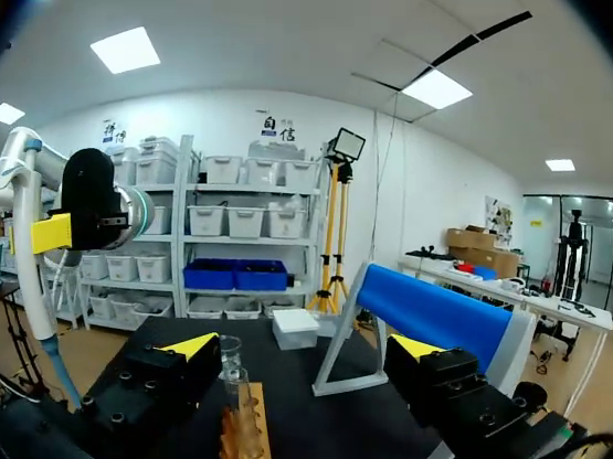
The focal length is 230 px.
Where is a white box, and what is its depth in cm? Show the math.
Pixel: (245, 219)
Edge pixels: (229, 222), (261, 222)
Size in the image = 261 − 229 = 32 px
Physical size ≈ 24.8 cm
Depth = focal length × physical size ÷ size in the image = 230 × 24.8 ÷ 32 = 178.2 cm
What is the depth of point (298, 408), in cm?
36.0
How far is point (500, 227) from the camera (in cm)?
325.6
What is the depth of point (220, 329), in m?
0.654
